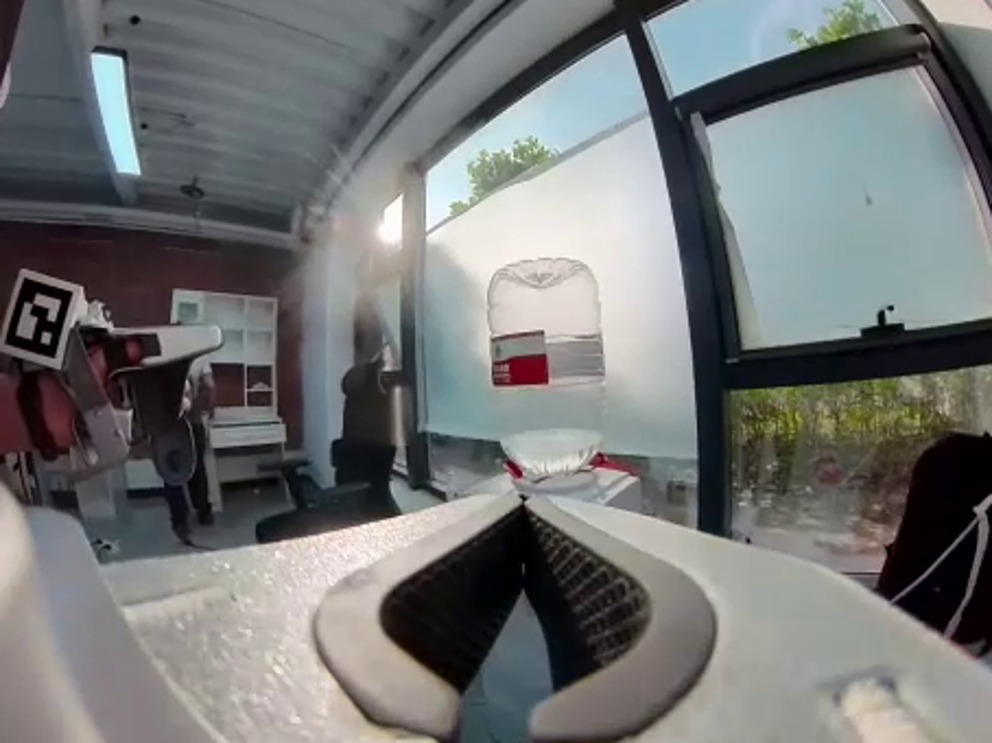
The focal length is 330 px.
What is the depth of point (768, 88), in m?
0.704
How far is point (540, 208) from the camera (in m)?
1.381
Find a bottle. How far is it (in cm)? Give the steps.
Position in the image: (542, 304)
Endpoints: (541, 261), (555, 474)
Apparent size = sqrt((555 - 541)^2 + (474 - 261)^2) = 213 px
Physical size: about 41.1 cm
Depth = focal length * physical size / apparent size = 330 * 41.1 / 213 = 63.7 cm
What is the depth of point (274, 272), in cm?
290.5
